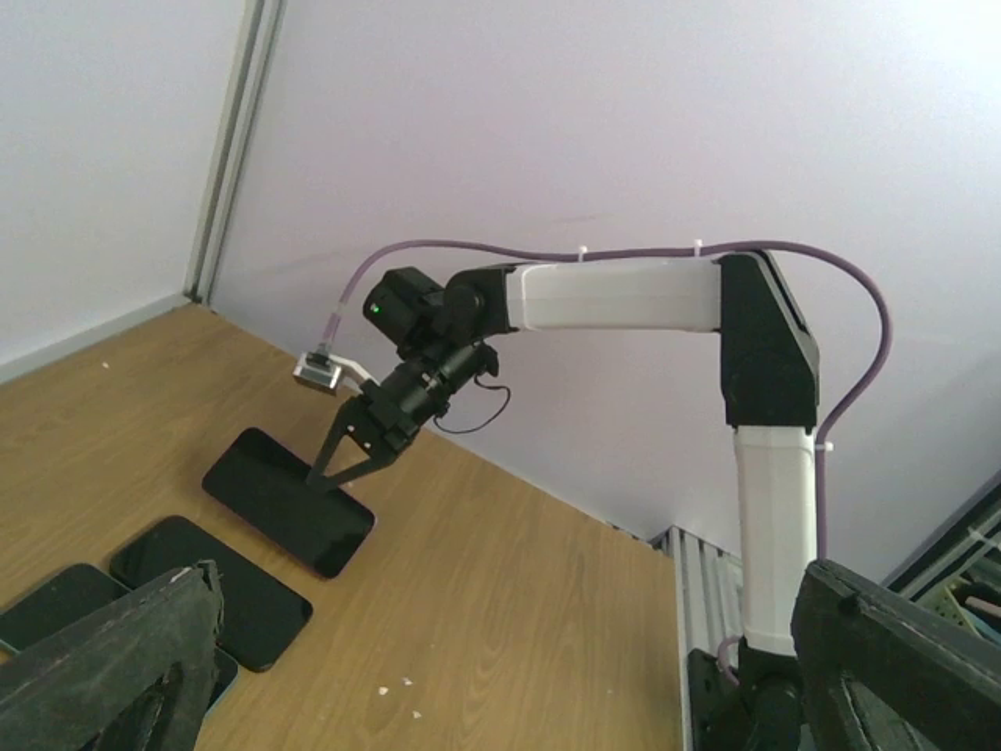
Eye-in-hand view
The estimated width of the phone at <258, 477> is 6 cm.
The real-world length of the phone at <258, 477> comes to approximately 15 cm.
